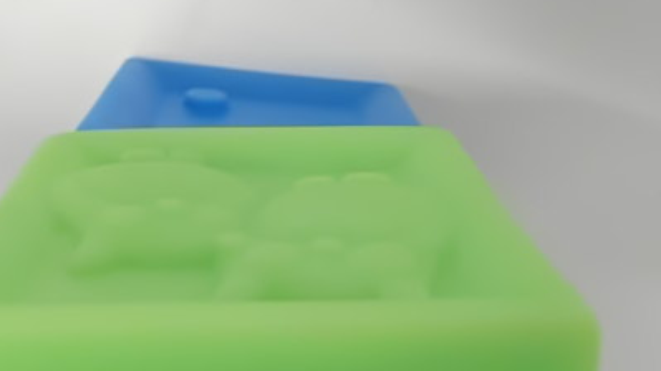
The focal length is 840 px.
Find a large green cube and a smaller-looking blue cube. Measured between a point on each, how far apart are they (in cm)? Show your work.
Large green cube: pixel (206, 337), depth ≈ 7.1 cm
Smaller-looking blue cube: pixel (154, 93), depth ≈ 15.4 cm
Offset across the image ≈ 3.0 cm
Depth offset = 15.4 - 7.1 = 8.3 cm
Straight-line distance = sqrt(offset across the image^2 + depth offset^2) = sqrt(3.0^2 + 8.3^2) = 8.8 cm
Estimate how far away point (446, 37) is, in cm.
16.4
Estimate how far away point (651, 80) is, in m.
0.17
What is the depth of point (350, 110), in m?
0.16
